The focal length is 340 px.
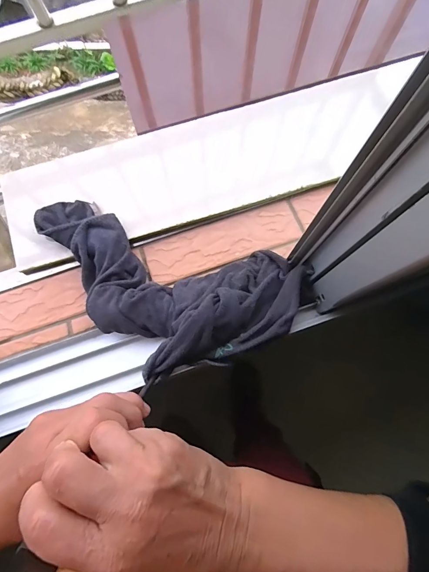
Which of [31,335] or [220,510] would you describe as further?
[31,335]

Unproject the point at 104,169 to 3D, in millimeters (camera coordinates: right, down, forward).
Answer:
(-282, -298, 879)

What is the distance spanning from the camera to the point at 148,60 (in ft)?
2.06

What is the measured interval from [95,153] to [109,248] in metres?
0.55

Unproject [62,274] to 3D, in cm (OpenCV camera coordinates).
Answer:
(-19.0, -1.4, 43.0)

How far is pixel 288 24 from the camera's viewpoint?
662mm

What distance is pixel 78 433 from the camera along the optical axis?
0.716 feet

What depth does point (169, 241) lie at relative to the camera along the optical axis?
446 mm

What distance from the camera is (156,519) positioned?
175mm

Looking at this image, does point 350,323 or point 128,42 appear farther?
point 350,323

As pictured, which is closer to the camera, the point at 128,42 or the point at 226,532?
the point at 226,532

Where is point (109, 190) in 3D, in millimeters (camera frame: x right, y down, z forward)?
(-279, -255, 918)

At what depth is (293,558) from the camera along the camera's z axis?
18.9cm

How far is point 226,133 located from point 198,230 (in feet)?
1.68

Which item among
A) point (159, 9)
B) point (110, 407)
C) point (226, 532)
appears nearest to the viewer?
point (226, 532)

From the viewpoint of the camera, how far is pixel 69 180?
2.857 feet

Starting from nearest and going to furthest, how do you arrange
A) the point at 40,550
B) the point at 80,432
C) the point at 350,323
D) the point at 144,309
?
the point at 40,550 < the point at 80,432 < the point at 144,309 < the point at 350,323

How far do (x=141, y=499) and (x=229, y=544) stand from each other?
0.197 ft

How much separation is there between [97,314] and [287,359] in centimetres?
119.0

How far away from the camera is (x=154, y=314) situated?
0.38 m

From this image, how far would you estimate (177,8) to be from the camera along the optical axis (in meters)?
0.56

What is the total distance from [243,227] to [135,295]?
0.550ft

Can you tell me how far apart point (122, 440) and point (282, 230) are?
32.4 cm
